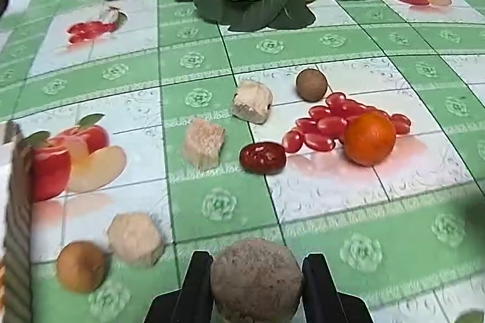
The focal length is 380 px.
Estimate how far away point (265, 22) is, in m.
0.343
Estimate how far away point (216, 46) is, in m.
0.325
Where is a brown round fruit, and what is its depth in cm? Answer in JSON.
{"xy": [80, 268], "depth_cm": 17.0}
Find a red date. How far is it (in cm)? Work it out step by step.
Location: (262, 157)
Edges: (239, 158), (286, 158)
Span in the image = 286 - 239 = 47 px
True span ≈ 2.7 cm
Distance = focal length × true span / span in the image = 380 × 2.7 / 47 = 21.8 cm
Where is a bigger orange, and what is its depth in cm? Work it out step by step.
Location: (369, 138)
Edges: (352, 121), (387, 156)
Span in the image = √((387 - 352)² + (156 - 121)²) = 49 px
True span ≈ 3.0 cm
Distance = focal length × true span / span in the image = 380 × 3.0 / 49 = 23.3 cm
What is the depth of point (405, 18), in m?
0.368
